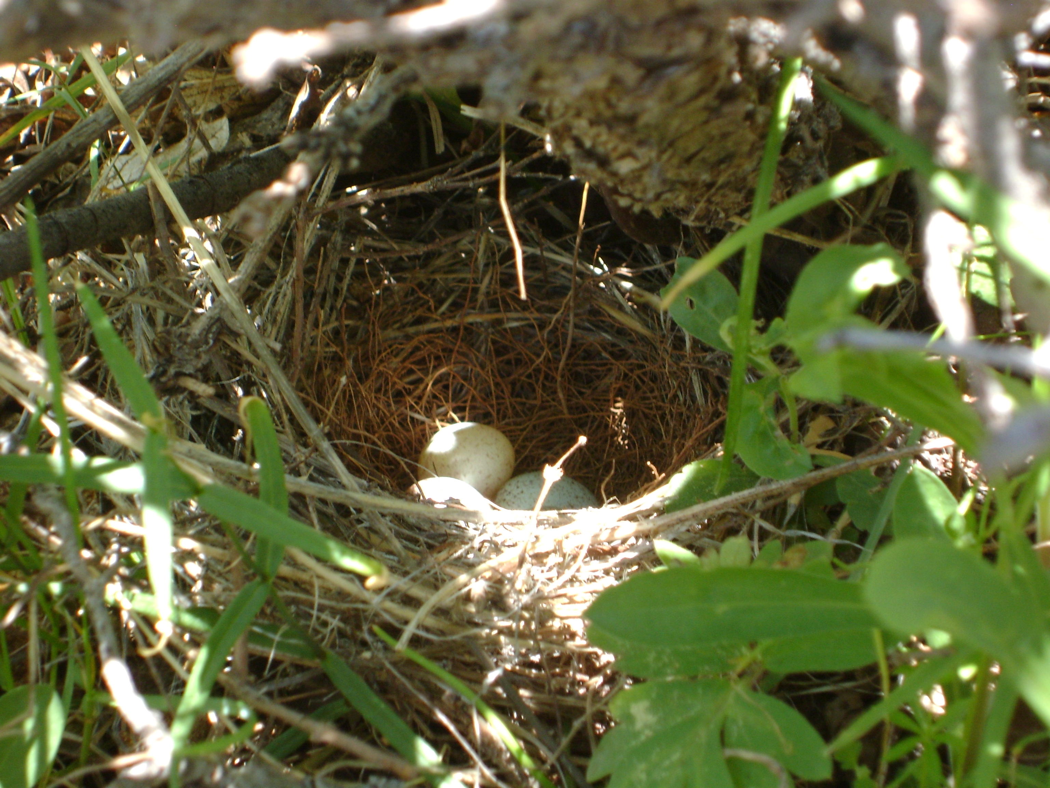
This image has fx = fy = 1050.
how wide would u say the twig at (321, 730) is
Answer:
0.003 metres.
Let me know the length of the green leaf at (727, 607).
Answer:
0.044 metres.
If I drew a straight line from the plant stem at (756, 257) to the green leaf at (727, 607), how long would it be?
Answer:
0.065 metres.
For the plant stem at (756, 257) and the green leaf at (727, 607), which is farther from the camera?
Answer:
The plant stem.
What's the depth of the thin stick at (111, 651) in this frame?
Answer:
0.172 metres.
